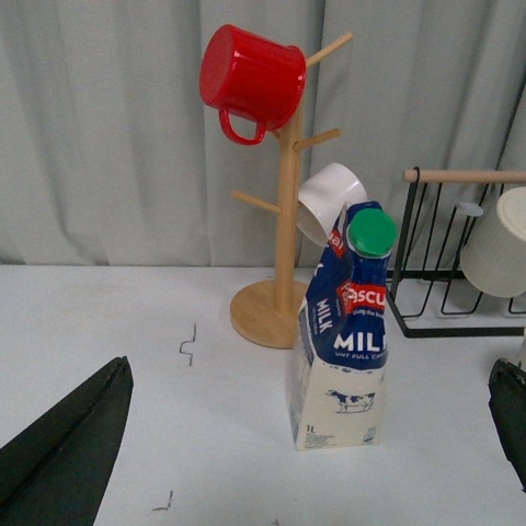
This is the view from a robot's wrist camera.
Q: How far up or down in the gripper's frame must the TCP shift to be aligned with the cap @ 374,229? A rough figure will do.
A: Move 5 centimeters down.
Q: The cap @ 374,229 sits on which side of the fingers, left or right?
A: Right, as far as I can tell.
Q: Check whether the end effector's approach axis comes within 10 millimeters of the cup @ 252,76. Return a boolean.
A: false
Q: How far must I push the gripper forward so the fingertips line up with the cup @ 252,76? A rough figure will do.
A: Approximately 29 centimeters.
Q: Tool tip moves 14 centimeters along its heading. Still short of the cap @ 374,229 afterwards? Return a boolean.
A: true
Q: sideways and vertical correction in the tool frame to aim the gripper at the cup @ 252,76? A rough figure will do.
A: It's 2 centimeters left and 3 centimeters up.
